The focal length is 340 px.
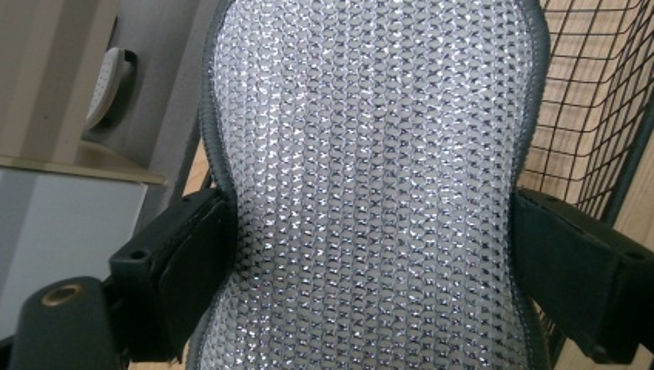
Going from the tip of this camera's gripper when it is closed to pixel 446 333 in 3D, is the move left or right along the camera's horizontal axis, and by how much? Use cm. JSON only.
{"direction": "right", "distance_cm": 1.9}

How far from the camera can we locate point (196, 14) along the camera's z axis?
132.8 cm

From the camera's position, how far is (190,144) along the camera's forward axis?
4.171 ft

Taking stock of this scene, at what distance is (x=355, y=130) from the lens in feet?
0.268

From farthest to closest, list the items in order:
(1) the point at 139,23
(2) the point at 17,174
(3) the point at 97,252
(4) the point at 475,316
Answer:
(1) the point at 139,23
(3) the point at 97,252
(2) the point at 17,174
(4) the point at 475,316

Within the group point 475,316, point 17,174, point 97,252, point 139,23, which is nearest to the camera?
point 475,316

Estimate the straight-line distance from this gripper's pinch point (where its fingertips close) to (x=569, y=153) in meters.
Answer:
0.142

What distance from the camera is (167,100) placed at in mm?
1367

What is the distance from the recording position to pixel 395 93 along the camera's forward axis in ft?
0.268

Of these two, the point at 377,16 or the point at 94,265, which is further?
the point at 94,265

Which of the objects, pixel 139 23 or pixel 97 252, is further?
pixel 139 23

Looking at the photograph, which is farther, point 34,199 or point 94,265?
point 94,265

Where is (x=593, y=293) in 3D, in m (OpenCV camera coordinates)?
(0.050, 0.020, 0.063)

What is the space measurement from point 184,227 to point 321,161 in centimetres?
3.5

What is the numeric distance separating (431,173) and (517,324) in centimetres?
4.3

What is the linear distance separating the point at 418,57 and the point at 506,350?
7.4 centimetres

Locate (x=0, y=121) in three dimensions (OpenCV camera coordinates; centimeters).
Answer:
(-93.2, -18.4, 95.0)

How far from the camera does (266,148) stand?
0.084m

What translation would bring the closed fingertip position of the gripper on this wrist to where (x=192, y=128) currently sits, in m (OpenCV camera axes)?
(-0.526, -0.224, 1.162)

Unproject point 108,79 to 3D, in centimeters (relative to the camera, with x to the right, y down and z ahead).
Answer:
(-97.2, -47.1, 147.7)

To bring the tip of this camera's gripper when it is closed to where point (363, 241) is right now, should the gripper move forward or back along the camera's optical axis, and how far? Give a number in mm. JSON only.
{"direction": "back", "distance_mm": 31}

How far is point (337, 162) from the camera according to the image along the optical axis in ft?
0.270

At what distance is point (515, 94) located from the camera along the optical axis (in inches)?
3.20

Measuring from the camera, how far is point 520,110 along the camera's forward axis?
0.082m

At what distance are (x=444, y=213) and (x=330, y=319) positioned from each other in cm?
3.8

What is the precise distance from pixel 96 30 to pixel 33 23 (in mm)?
146
